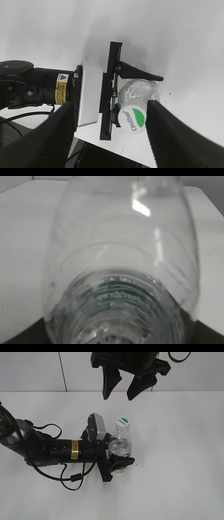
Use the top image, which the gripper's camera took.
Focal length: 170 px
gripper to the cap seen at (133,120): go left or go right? Right
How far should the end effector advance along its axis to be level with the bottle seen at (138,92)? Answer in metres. 0.10 m
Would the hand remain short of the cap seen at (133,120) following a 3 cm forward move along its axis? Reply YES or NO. YES
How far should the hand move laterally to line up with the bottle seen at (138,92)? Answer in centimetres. 4 cm to the right
